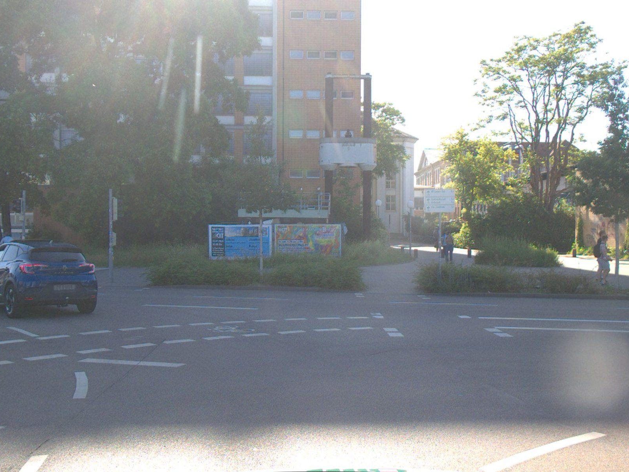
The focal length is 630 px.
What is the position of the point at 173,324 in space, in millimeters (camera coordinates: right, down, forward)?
(-2763, 1649, 12515)

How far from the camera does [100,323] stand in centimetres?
1262

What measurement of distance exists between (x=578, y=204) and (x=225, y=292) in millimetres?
12223

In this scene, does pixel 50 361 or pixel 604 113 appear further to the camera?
pixel 604 113

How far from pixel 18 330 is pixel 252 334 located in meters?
4.32

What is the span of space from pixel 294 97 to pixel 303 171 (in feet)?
22.3

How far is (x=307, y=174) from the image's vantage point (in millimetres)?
60870

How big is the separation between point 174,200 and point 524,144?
3208cm

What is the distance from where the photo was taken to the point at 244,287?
22.4 metres

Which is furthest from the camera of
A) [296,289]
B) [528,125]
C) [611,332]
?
[528,125]

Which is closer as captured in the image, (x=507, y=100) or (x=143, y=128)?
(x=143, y=128)

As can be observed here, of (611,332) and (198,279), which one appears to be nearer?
(611,332)

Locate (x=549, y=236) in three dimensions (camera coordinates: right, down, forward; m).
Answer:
(18.84, 0.07, 50.55)

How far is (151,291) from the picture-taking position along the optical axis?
2141 cm

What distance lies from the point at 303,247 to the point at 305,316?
1847 centimetres

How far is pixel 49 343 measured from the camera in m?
10.2

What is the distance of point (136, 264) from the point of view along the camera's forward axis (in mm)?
31618

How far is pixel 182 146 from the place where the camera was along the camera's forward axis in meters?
35.1

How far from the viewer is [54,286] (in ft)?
43.0

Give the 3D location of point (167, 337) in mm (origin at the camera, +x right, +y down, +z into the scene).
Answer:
(-2472, 1631, 10718)

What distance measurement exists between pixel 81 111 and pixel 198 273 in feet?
44.9

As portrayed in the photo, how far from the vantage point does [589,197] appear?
2069 cm

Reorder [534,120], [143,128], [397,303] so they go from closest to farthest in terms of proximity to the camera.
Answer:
1. [397,303]
2. [143,128]
3. [534,120]
